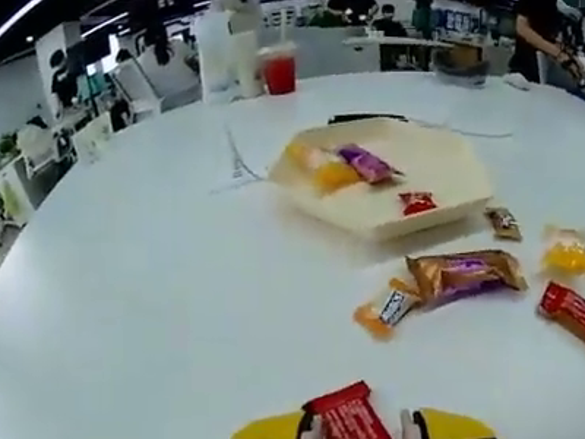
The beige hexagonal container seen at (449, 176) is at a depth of 280 mm.
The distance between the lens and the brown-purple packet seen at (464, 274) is 173 mm.
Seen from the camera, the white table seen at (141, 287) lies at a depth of 242 mm.
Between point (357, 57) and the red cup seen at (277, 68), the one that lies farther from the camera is point (357, 57).
